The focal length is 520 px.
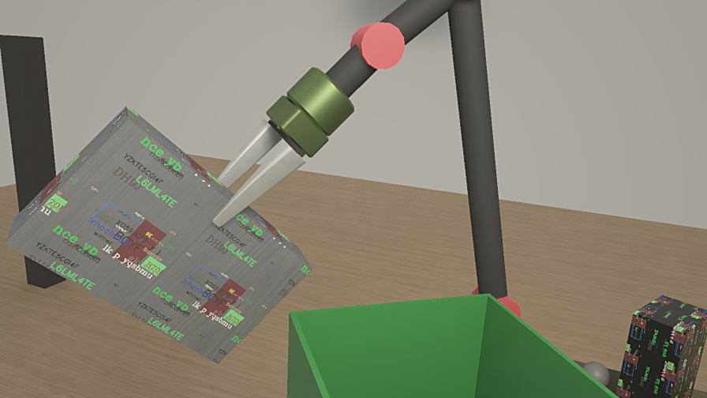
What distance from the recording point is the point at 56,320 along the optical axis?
2391 millimetres

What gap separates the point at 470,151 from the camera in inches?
26.28

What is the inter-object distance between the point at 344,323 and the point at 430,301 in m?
0.110

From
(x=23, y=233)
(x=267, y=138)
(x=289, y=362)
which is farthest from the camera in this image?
(x=267, y=138)

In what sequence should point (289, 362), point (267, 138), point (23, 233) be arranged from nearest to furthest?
1. point (23, 233)
2. point (289, 362)
3. point (267, 138)

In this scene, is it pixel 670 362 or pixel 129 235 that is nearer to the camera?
pixel 129 235

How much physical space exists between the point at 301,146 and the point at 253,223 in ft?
0.356

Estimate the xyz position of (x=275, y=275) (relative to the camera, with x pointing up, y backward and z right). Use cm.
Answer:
(-9.7, -65.9, -9.8)

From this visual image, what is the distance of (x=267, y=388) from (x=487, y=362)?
4.922 ft

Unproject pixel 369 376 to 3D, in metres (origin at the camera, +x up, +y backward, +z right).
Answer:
(-0.218, -0.644, 0.020)

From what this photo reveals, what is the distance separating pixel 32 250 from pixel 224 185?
214mm

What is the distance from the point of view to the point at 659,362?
0.673m

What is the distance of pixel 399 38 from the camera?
1.958 ft

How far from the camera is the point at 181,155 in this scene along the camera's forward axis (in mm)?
582

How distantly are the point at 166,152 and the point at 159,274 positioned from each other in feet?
0.480

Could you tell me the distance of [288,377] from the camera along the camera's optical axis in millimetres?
610

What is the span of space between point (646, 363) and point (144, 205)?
655 mm

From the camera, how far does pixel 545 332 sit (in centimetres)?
252.6

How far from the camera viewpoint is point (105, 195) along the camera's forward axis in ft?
1.760

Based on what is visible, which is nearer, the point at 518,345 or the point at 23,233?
the point at 23,233

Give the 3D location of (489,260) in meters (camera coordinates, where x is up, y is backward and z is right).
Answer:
(-0.084, -0.710, 0.185)

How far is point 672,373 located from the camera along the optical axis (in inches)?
26.06

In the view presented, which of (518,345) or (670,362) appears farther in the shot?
(670,362)
